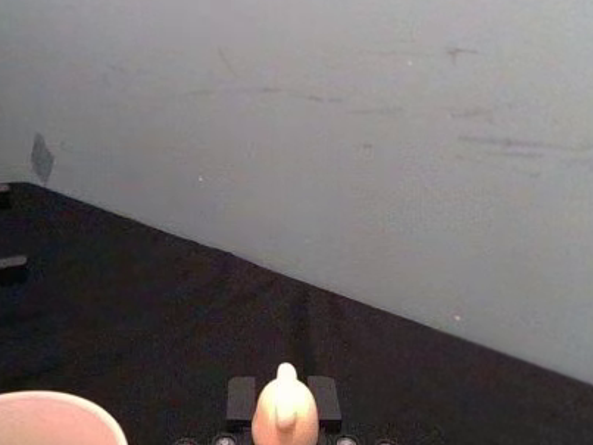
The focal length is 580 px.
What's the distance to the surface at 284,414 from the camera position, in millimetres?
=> 130 mm.
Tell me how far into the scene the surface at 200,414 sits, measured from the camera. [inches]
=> 15.3 in.
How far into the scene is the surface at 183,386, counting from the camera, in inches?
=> 16.3 in.
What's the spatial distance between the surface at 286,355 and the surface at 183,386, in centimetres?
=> 8.1 cm.
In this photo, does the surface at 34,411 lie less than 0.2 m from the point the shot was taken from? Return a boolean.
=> False
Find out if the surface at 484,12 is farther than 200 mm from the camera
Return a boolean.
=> True
